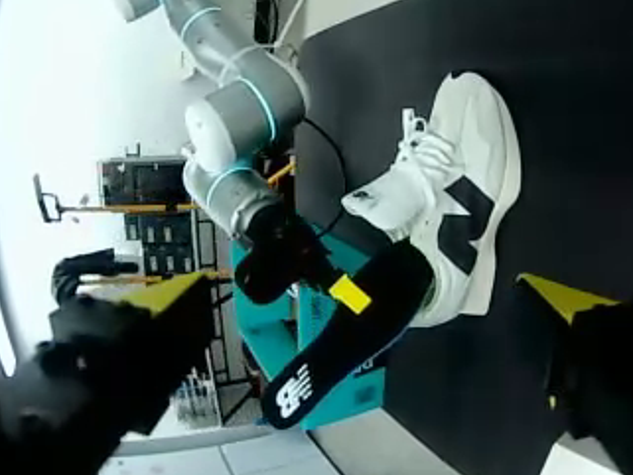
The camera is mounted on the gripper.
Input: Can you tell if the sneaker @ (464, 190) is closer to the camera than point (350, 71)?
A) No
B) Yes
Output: B) Yes
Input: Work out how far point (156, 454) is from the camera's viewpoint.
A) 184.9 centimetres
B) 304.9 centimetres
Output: B) 304.9 centimetres
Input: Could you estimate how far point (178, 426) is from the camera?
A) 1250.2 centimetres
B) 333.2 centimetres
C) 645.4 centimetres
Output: B) 333.2 centimetres
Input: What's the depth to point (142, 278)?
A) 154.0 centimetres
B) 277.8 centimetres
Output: B) 277.8 centimetres
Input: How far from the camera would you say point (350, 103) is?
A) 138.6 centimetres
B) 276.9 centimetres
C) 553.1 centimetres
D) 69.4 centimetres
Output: D) 69.4 centimetres
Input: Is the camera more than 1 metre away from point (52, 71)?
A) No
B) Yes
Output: B) Yes
